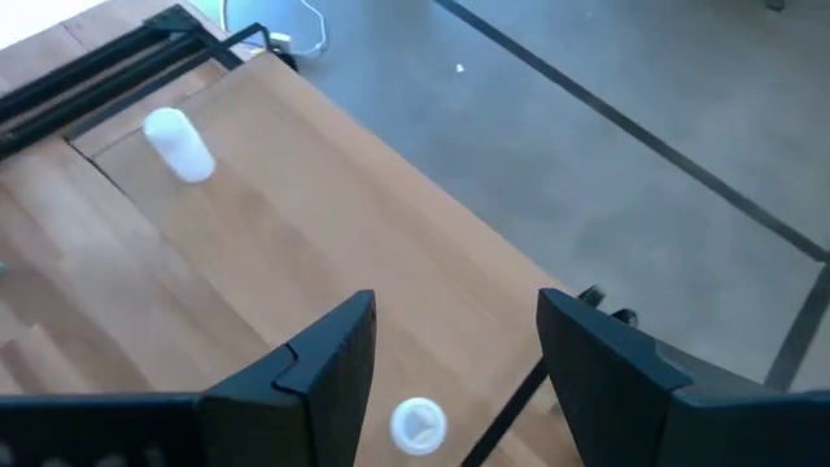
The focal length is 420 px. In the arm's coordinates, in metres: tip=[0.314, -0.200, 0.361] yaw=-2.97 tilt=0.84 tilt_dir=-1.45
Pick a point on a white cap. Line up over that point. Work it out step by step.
White cap: pixel (419, 419)
Spot straight below the gripper: (422, 400)
Gap right in the image ≈ -0.005 m
Gap up in the image ≈ -0.016 m
Image right, in the arm's axes = (cos(yaw), sin(yaw)) = (cos(-2.97), sin(-2.97)) = (-0.985, -0.171)
Image up, in the arm's axes = (-sin(yaw), cos(yaw)) = (0.171, -0.985)
Move = gap right × image right + gap up × image up = -0.005 × (-0.985, -0.171) + (-0.016) × (0.171, -0.985) = (0.002, 0.017) m
Target = tip + move = (0.314, -0.200) + (0.002, 0.017) = (0.316, -0.183) m
Distance to move = √(0.002² + 0.017²) = 0.017 m
Lined up before moving (within 0.02 m)? 0.017 < 0.02, so yes
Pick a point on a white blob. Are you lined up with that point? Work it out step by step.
White blob: pixel (171, 134)
Spot straight below the gripper: (422, 400)
Gap right in the image ≈ -0.196 m
Gap up in the image ≈ 0.179 m
Image right, in the arm's axes = (cos(yaw), sin(yaw)) = (cos(-2.97), sin(-2.97)) = (-0.985, -0.171)
Image up, in the arm's axes = (-sin(yaw), cos(yaw)) = (0.171, -0.985)
Move = gap right × image right + gap up × image up = -0.196 × (-0.985, -0.171) + 0.179 × (0.171, -0.985) = (0.224, -0.143) m
Target = tip + move = (0.314, -0.200) + (0.224, -0.143) = (0.538, -0.343) m
Distance to move = √(0.224² + (-0.143)²) = 0.266 m
Lined up (within 0.02 m)? 0.266 ≥ 0.02, so no
